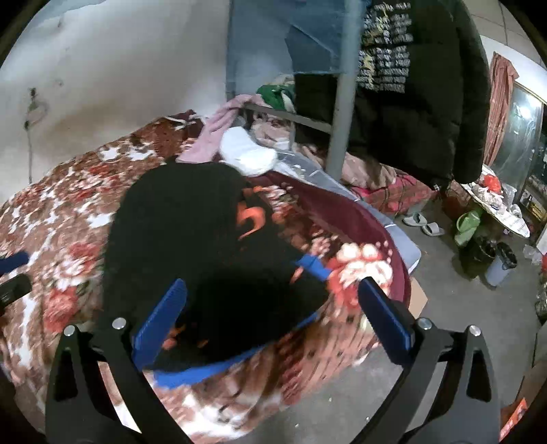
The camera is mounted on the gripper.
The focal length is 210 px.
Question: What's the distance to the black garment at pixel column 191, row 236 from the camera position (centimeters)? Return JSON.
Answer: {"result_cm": 24.8}

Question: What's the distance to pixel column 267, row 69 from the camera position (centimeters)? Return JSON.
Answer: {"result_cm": 110.1}

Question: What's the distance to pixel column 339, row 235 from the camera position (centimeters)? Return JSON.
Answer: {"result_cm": 37.0}

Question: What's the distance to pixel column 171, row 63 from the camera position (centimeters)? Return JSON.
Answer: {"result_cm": 82.5}

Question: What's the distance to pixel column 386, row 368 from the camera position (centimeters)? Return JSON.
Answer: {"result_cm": 67.1}

